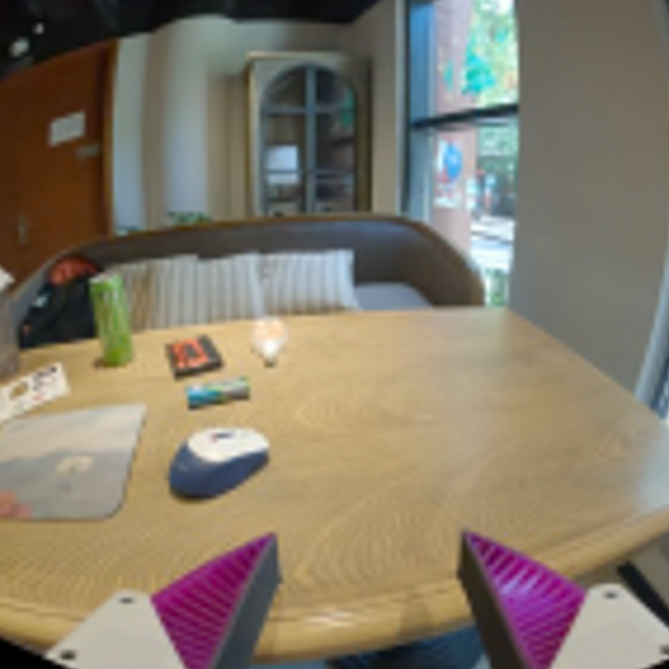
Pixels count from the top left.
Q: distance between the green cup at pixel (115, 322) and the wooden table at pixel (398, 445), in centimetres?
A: 49.3 centimetres
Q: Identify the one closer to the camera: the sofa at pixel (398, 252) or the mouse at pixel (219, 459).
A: The mouse
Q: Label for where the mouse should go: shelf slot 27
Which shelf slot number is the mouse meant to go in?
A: The mouse should go in shelf slot 27.
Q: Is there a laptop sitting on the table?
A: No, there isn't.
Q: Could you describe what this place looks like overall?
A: It's an indoor seating area with a light wooden table holding a few small items, including a computer mouse, a mat and a light bulb. Behind the table is a curved sofa with striped cushions, and further back are a glass-fronted cabinet and a brown door. A tall window on the right lets in daylight, and two magenta-lined gripper fingers show at the bottom.
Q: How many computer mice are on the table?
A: Just one.
